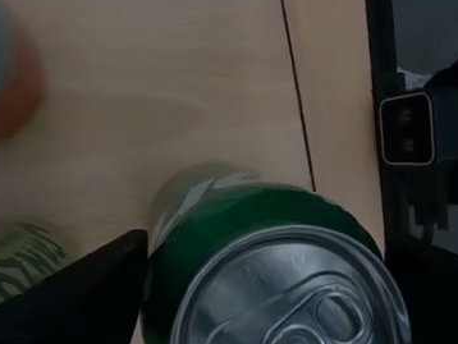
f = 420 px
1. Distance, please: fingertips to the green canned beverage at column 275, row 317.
2.2cm
